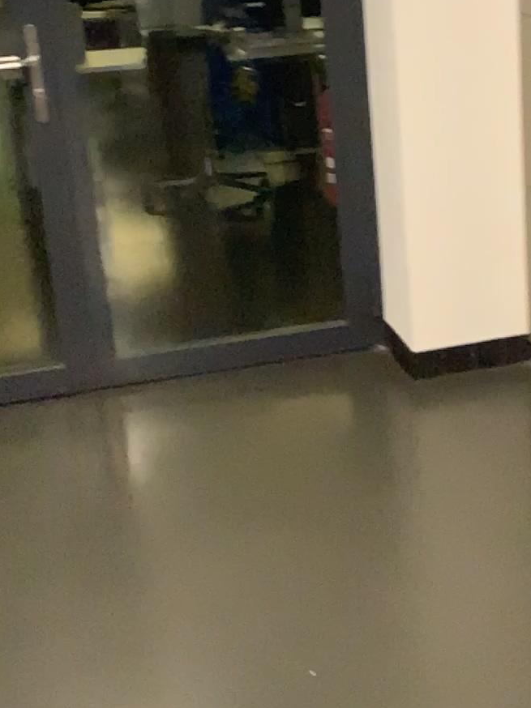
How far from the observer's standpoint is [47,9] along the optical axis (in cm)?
376

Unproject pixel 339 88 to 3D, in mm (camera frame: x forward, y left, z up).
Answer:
(3938, -227, 824)

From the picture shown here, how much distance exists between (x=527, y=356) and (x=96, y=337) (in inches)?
53.2

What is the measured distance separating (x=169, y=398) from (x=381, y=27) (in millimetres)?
1285

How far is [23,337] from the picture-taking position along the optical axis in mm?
4438

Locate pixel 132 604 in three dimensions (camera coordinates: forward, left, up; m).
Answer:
(2.84, 0.28, -0.53)

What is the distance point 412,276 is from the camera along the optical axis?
12.7ft

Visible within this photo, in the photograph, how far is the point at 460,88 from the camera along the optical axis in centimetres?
371

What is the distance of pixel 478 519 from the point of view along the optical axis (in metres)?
3.03

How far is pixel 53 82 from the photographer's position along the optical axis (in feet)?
12.6

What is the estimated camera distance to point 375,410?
12.2ft

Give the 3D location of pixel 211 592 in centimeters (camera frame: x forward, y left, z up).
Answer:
(285, 11, -51)

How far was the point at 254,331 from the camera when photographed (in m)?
4.27

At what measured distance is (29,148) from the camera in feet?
12.8
